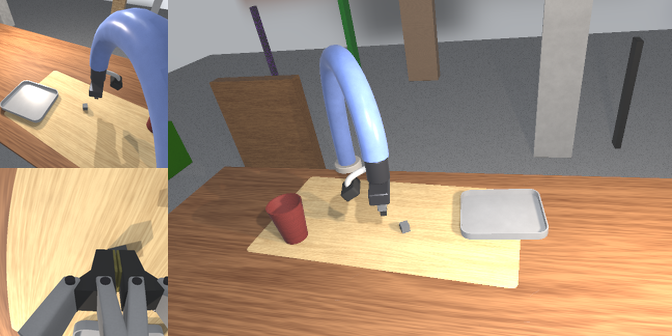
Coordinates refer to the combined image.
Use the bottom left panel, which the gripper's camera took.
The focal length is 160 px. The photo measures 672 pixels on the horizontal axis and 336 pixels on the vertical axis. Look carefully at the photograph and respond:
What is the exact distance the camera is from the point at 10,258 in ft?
0.657

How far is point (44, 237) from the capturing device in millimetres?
177

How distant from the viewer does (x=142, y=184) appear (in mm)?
134

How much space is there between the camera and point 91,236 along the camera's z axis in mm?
170

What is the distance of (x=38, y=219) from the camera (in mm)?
166

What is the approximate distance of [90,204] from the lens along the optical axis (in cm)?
15.1
